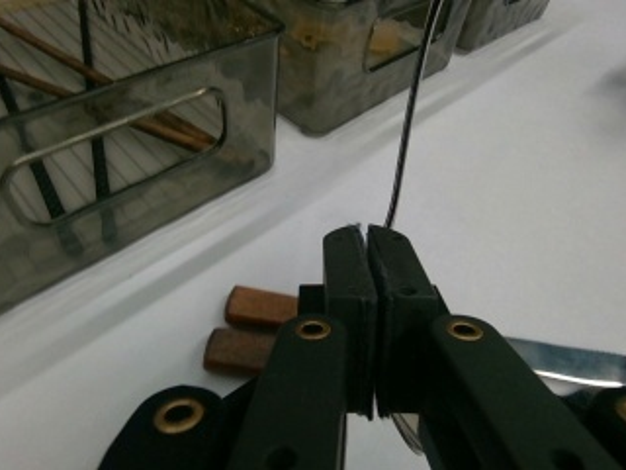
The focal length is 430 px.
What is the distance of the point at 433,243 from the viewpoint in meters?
0.21

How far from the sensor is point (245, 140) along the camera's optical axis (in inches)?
7.95

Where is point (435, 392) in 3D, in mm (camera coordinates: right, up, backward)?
(20, -26, -70)

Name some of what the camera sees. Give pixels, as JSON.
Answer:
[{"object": "stick", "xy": [407, 118]}]

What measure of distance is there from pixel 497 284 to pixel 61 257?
0.19m

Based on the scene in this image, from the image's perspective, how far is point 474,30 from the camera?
324mm

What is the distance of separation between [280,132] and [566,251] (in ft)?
0.56

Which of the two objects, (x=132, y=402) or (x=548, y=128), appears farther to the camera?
(x=548, y=128)

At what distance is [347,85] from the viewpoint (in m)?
0.24

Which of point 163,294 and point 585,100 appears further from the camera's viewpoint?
point 585,100

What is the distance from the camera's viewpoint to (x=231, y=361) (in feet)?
0.51

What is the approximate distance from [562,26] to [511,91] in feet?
0.50

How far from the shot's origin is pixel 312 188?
227mm

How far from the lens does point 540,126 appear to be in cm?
28.6

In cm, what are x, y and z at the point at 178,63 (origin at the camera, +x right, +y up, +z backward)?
(-4.7, 6.0, -15.1)

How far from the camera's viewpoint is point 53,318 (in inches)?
6.63

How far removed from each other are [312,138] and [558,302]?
15.7 cm

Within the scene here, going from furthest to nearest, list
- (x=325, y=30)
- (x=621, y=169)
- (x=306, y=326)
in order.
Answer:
(x=621, y=169)
(x=325, y=30)
(x=306, y=326)
